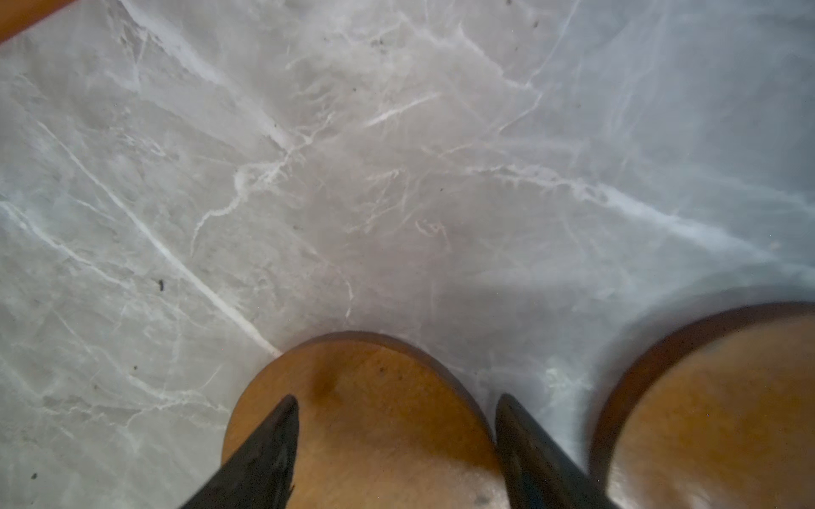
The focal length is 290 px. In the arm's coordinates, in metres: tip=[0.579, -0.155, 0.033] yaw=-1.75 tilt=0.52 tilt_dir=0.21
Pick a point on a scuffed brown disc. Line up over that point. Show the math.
Scuffed brown disc: at (394, 446)
Spot straight below the gripper: (397, 408)
Gap right in the image: about -0.001 m
Gap up in the image: about -0.012 m
Image right, in the arm's axes = (cos(yaw), sin(yaw)) = (cos(-1.75), sin(-1.75)) = (-0.178, -0.984)
Image up, in the arm's axes = (-sin(yaw), cos(yaw)) = (0.984, -0.178)
Move = gap right * image right + gap up * image up = -0.001 * (-0.178, -0.984) + (-0.012) * (0.984, -0.178) = (-0.012, 0.003) m
Goal = tip + move = (0.579, -0.155) + (-0.012, 0.003) = (0.567, -0.152) m
Length of the move = sqrt((-0.012)^2 + 0.003^2) = 0.012 m
Already lined up (within 0.02 m)? 0.012 < 0.02, so yes
